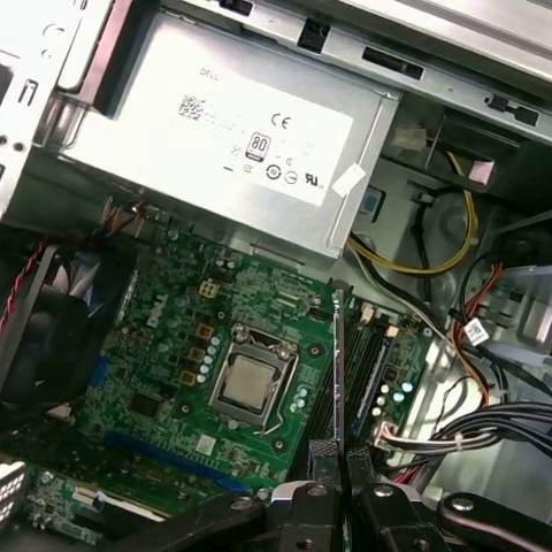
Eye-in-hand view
Question: Tell me how wide the CPU socket is. I need it in centimeters.
Answer: Around 4.9 centimeters

Question: What's the distance from my viewpoint to the fan in centimeters?
Answer: Around 23.8 centimeters

